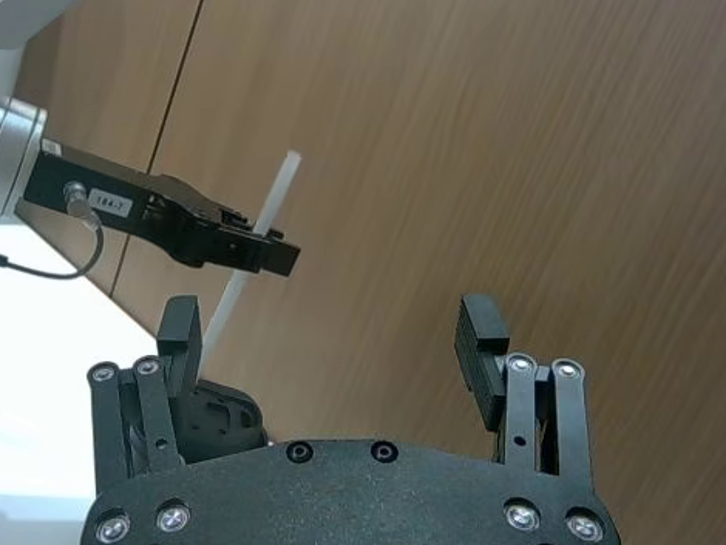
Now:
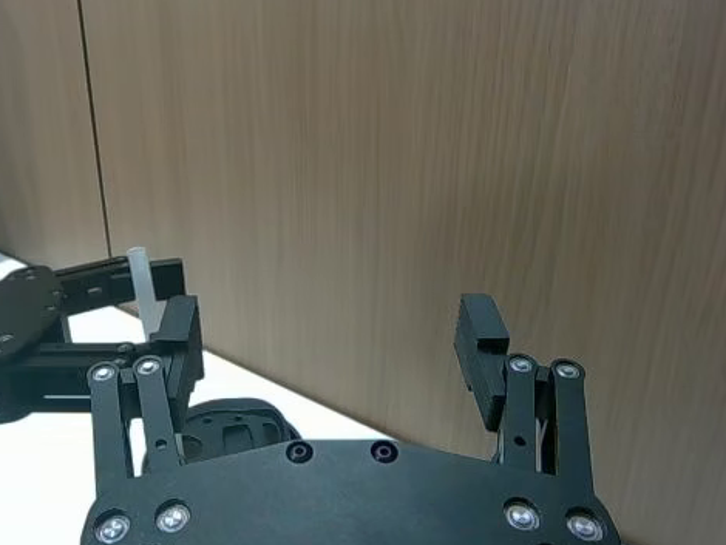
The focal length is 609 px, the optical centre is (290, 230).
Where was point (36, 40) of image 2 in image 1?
[140, 54]
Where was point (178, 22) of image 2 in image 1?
[275, 82]
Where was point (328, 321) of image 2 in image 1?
[309, 366]
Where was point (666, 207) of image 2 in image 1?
[618, 351]
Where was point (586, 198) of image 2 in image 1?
[558, 325]
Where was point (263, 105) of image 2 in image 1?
[322, 170]
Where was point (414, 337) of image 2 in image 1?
[380, 401]
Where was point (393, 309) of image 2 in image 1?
[370, 372]
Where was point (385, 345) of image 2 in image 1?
[352, 401]
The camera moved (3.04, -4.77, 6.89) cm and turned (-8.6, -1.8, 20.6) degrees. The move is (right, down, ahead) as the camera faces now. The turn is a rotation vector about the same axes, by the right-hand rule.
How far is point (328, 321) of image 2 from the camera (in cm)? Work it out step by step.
Same point in image 1: (309, 366)
Lens distortion: small
Without the rotation = (309, 366) rotated by (8.6, 1.8, -20.6) degrees = (357, 256)
Disparity in y = 256 − 321 = -65 px
Pixels from centre = 256 − 230 = 26 px
Depth = (focal length × move down − pixels from centre × move ahead) / disparity = (609 × (-4.77) − 26 × 6.89) / (-65) = (-2904.93 − 179.14) / (-65) = -3084.07 / (-65) = 47.4 cm
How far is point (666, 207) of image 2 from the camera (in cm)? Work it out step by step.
Same point in image 1: (618, 351)
Lens distortion: small
Without the rotation = (618, 351) rotated by (8.6, 1.8, -20.6) degrees = (647, 134)
Disparity in y = 134 − 207 = -73 px
Pixels from centre = 134 − 230 = -96 px
Depth = (focal length × move down − pixels from centre × move ahead) / disparity = (609 × (-4.77) − (-96) × 6.89) / (-73) = (-2904.93 − (-661.44)) / (-73) = -2243.49 / (-73) = 30.7 cm
